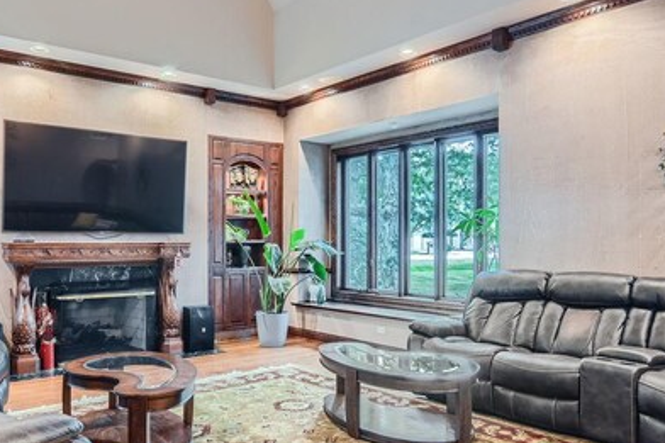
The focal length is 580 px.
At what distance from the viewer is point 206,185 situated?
7.17 meters

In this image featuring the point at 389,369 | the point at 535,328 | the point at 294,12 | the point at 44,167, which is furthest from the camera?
the point at 294,12

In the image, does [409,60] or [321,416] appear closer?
[321,416]

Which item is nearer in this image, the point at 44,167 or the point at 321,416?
the point at 321,416

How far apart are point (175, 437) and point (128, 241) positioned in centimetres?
335

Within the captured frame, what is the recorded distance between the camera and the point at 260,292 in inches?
299

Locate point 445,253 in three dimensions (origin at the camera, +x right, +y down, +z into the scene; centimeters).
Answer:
(129, 38, 669)

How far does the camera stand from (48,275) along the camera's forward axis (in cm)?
586

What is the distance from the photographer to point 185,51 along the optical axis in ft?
21.5

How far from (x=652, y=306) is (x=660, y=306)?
55 mm

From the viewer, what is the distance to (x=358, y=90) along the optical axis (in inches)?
275

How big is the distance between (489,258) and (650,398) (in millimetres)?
2742

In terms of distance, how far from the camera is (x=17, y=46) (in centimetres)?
560

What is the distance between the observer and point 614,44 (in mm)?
4842

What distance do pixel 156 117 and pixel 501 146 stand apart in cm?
391

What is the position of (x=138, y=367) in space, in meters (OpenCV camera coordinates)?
(-1.29, 0.97, 3.71)

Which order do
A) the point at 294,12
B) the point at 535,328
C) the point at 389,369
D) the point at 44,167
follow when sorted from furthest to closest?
the point at 294,12, the point at 44,167, the point at 535,328, the point at 389,369

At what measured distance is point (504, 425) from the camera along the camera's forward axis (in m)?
4.04

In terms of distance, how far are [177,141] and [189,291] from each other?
1813 mm

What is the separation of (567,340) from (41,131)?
530 centimetres

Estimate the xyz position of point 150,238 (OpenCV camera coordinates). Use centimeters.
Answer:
(-215, 20, 667)

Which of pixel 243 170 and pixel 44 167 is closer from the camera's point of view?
pixel 44 167

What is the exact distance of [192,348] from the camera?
652cm
